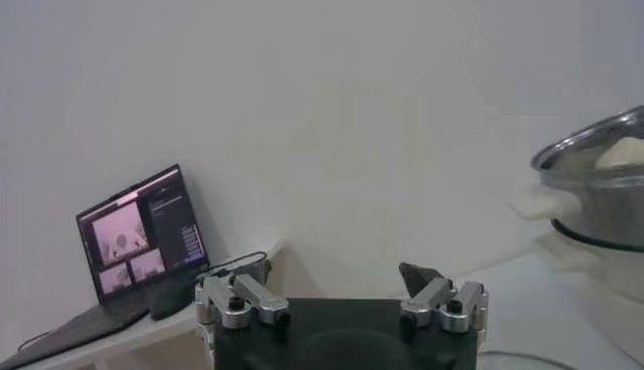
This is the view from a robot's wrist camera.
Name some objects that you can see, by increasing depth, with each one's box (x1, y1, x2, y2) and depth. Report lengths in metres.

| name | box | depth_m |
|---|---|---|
| black computer mouse | [148, 279, 194, 321] | 0.506 |
| black laptop | [0, 165, 208, 370] | 0.818 |

